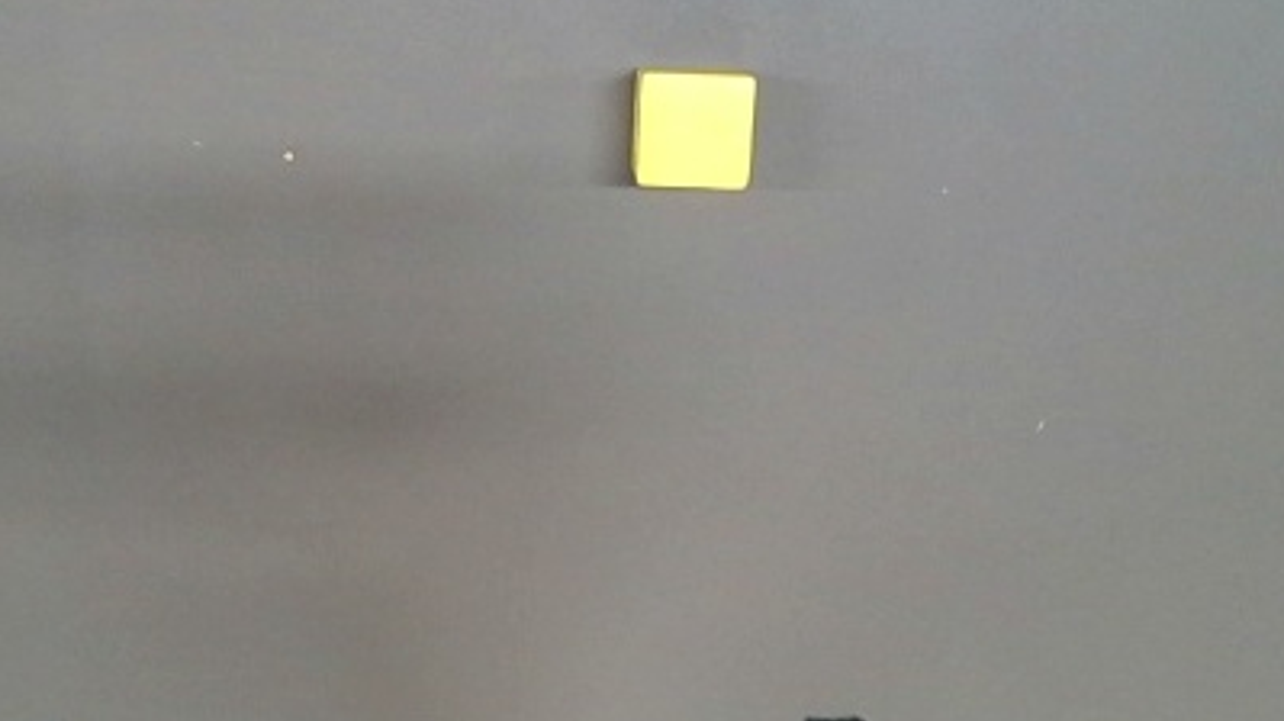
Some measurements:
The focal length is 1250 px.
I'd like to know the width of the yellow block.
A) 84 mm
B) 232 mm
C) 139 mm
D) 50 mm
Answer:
D)
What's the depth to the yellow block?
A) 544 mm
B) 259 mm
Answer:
A)
